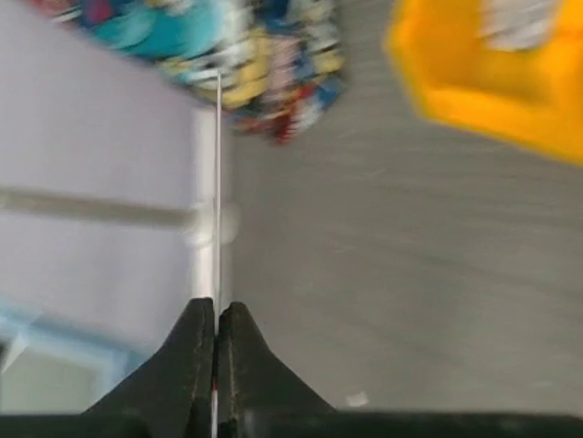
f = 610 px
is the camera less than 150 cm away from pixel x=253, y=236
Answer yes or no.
yes

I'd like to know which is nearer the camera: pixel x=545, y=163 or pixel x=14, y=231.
Pixel x=545, y=163 is closest.

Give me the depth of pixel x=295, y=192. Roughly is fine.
The camera is 61 cm from pixel x=295, y=192.

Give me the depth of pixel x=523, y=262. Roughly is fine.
Close to 39 cm.

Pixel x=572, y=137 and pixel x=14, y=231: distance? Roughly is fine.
The distance is about 62 cm.

